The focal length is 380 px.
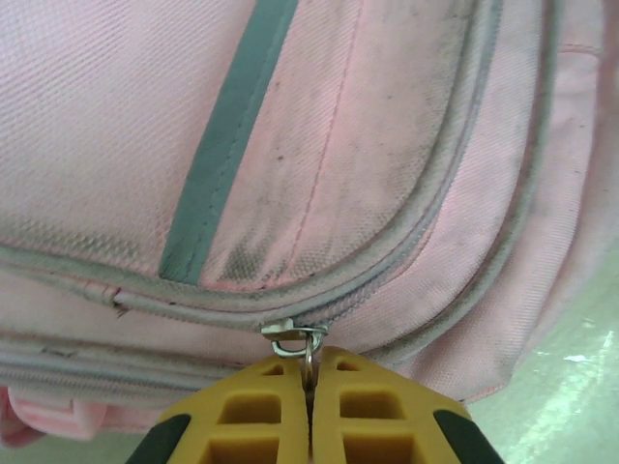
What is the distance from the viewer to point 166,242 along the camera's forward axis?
0.091 metres

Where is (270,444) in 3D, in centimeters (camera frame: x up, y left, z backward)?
(-3.4, 0.6, -6.0)

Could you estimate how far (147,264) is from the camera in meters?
0.090

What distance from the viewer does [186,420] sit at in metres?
0.063

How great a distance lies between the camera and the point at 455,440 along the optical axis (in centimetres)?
5.6

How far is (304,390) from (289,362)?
12 mm

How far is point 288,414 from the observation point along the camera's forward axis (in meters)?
0.064

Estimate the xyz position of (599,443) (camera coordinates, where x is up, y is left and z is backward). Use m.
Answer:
(-0.093, -0.128, -0.164)

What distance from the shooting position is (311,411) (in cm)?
6.8

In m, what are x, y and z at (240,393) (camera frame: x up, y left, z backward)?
(-0.032, 0.013, -0.072)

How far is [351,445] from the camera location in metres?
0.059

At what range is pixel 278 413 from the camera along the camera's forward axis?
7.2cm

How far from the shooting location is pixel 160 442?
0.057m
